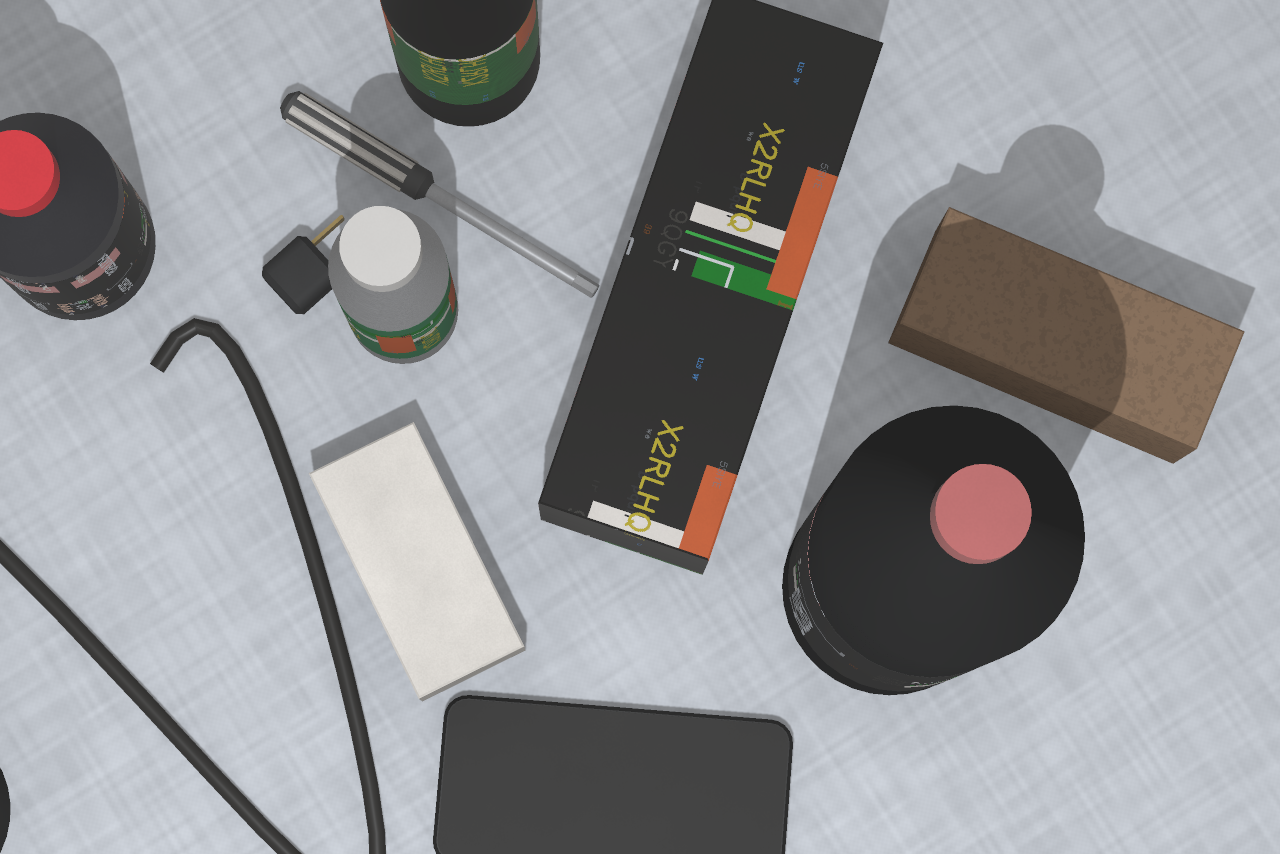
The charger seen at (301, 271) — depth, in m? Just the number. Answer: 1.28
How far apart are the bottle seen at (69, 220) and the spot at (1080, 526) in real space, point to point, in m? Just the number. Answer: 0.40
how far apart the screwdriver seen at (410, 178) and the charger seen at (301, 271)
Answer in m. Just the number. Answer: 0.06
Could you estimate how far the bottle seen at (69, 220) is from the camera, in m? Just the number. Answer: 1.18
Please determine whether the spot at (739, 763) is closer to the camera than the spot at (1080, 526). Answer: nope
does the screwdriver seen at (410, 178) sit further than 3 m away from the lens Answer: nope
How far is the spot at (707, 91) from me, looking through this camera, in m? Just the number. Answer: 1.24
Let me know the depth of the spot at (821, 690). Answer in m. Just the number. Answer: 1.28
